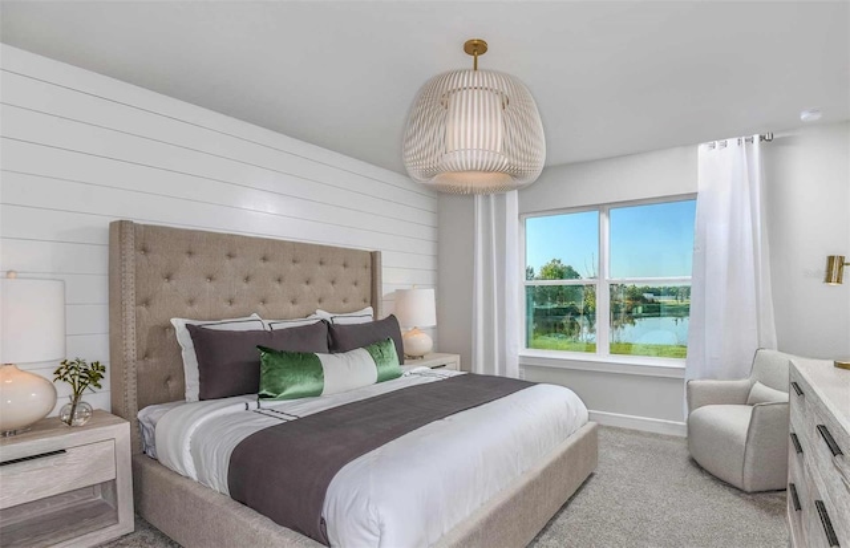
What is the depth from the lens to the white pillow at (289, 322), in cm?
306.4
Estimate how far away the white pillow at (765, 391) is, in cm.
302.6
